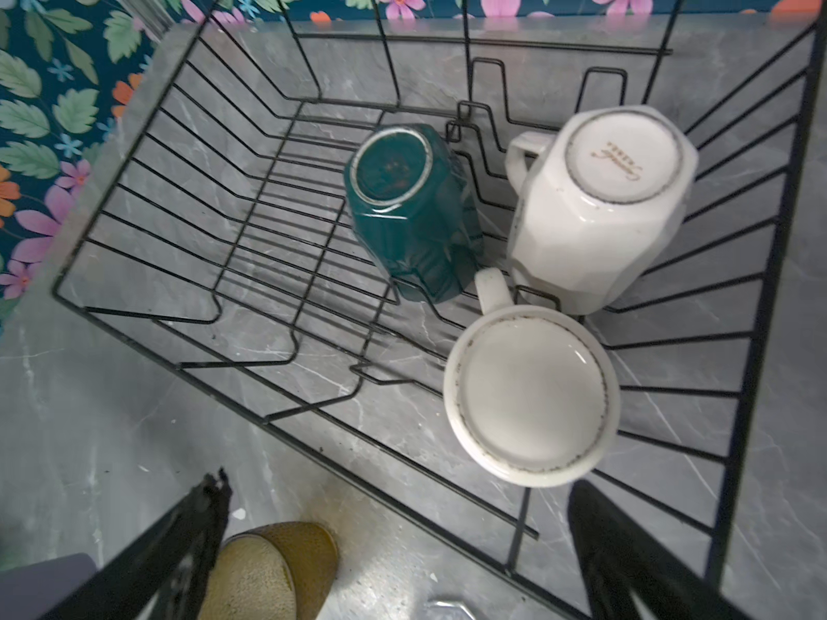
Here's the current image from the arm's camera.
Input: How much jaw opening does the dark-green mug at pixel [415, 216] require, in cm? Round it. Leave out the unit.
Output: 7
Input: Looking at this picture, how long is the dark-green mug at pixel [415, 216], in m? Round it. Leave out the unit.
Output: 0.12
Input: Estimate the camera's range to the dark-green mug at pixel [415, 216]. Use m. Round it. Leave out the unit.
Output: 0.18
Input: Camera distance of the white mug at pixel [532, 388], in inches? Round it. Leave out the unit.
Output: 7
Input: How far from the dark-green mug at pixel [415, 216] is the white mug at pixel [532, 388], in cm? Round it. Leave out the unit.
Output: 10
